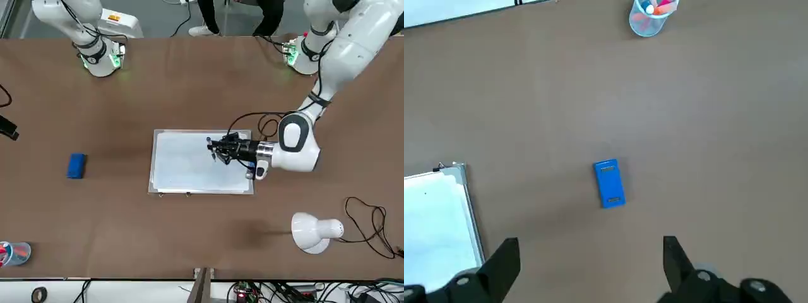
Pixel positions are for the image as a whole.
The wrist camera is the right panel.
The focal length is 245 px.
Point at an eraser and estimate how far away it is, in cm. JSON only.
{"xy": [609, 182], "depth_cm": 55.6}
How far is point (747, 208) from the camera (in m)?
0.601
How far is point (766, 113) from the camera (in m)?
0.589
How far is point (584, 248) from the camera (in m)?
0.594
